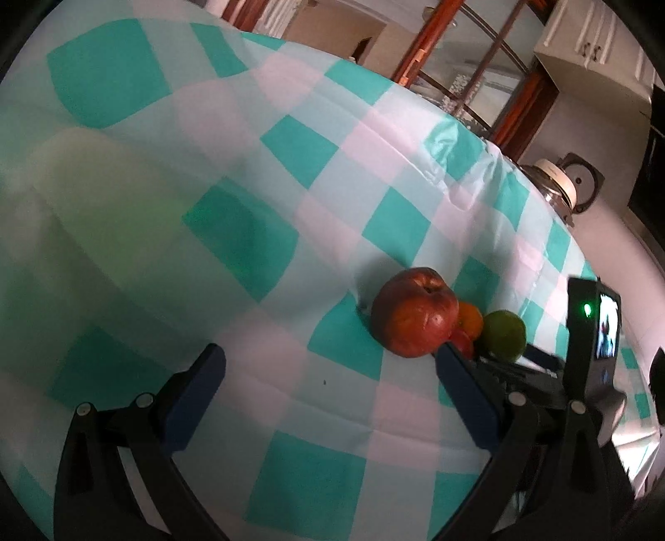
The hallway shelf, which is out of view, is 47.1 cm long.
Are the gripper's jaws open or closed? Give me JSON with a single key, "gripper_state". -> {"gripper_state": "open"}
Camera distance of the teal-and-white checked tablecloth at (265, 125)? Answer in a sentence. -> The range from the camera to the teal-and-white checked tablecloth at (265, 125) is 17.1 cm.
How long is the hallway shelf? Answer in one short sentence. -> The hallway shelf is 47.1 cm long.
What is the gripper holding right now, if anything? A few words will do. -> Nothing
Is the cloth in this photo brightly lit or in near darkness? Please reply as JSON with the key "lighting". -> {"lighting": "brightly lit"}
